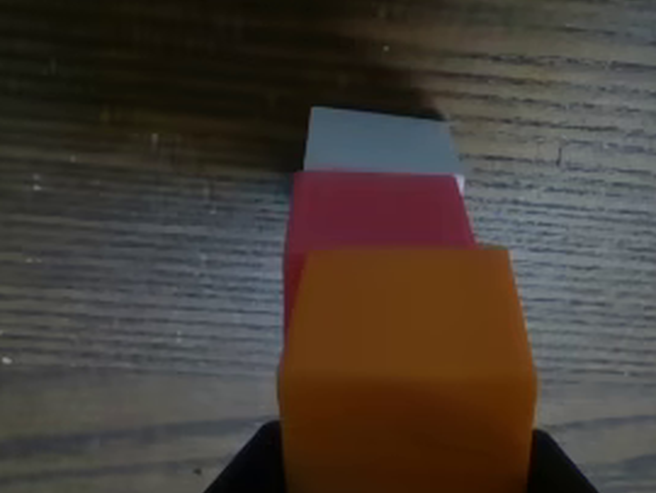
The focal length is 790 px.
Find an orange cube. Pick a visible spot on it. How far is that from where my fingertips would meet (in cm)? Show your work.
Where the fingertips would meet: at (395, 475), depth ≈ 9.6 cm
Orange cube: at (406, 365), depth ≈ 7.9 cm
Forward = object depth - fingertip depth = 7.9 - 9.6 = -1.7 cm
Right of the fingertips ≈ 0.1 cm
Down from the fingertips ≈ -1.7 cm
Straight-line distance = √(forward² + right² + down²) = √((-1.7)² + 0.1² + (-1.7)²) = 2.4 cm
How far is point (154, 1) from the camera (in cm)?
13.6
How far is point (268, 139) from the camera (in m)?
0.148
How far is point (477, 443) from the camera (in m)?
0.080
